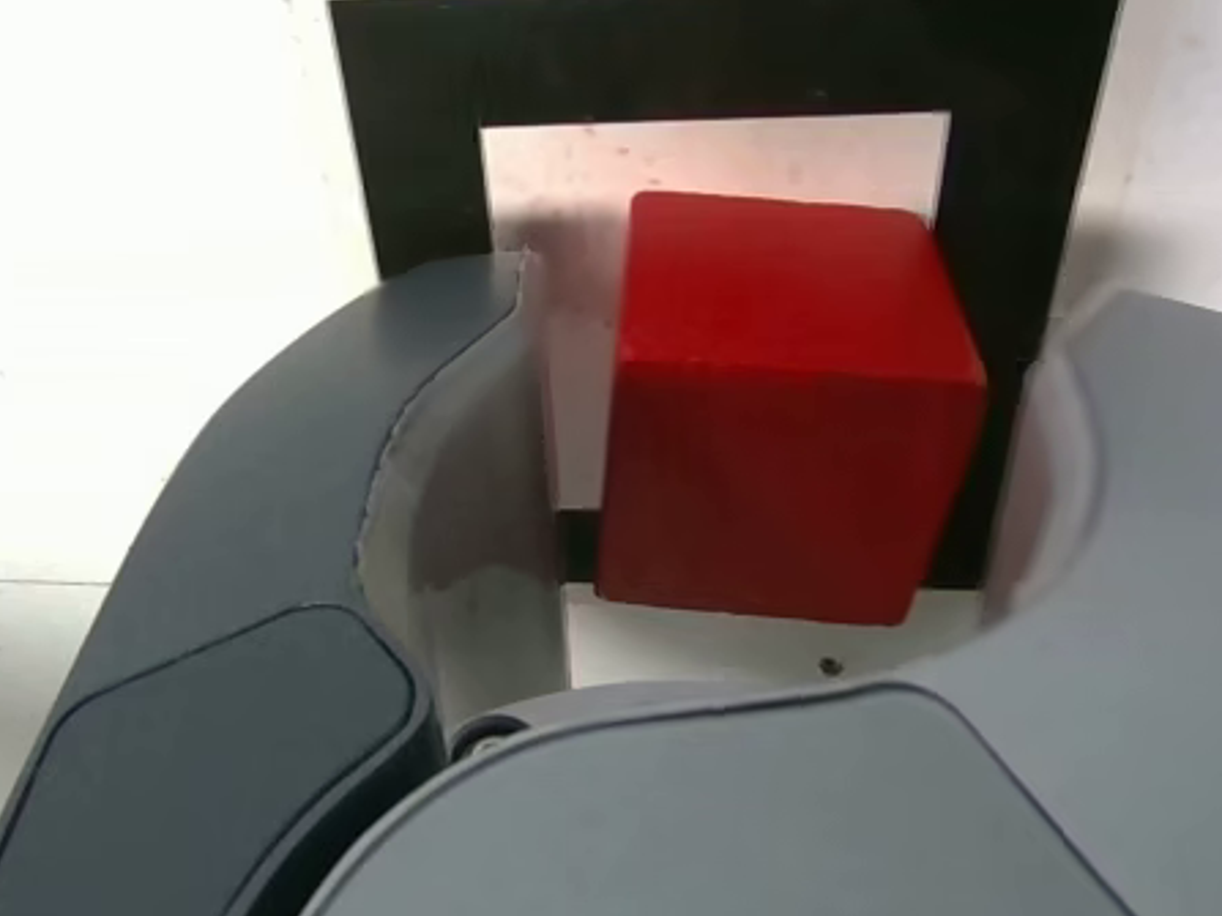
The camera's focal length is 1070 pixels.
**Question:** For this image, determine the depth of the red cube. Answer in a sentence.
**Answer:** Its depth is about 0.118 meters.

**Question:** Measure the width of the red cube from the image. Tell me briefly.
**Answer:** Probably around 0.040 meters.

